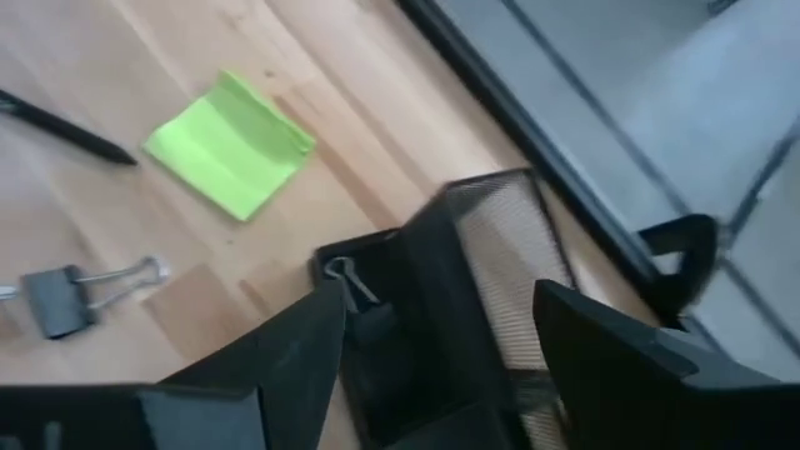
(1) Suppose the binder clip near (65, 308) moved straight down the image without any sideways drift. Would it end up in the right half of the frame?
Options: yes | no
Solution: no
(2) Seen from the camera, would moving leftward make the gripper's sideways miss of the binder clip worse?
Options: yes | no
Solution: no
